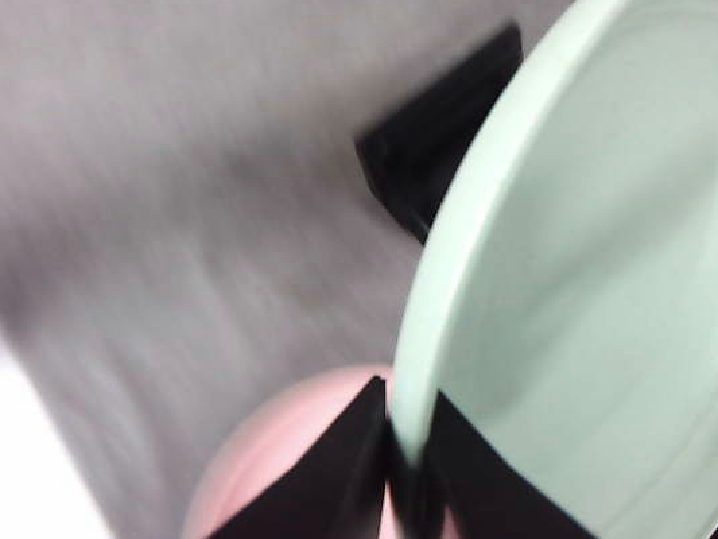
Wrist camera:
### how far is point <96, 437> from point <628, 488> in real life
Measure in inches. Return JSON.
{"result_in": 12.7}

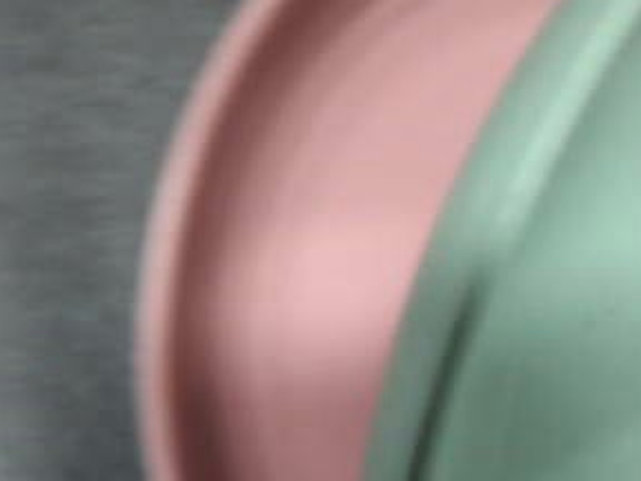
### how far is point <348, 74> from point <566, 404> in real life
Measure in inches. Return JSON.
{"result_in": 3.4}

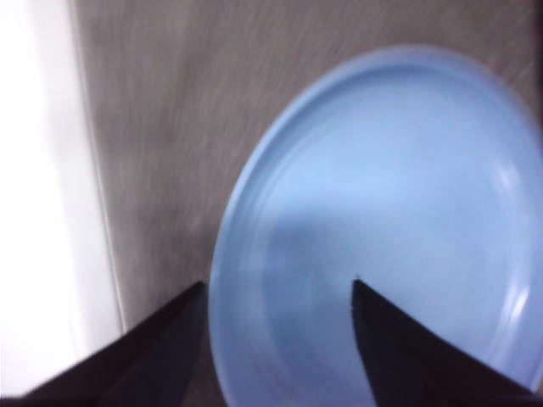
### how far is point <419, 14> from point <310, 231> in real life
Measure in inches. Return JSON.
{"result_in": 4.8}

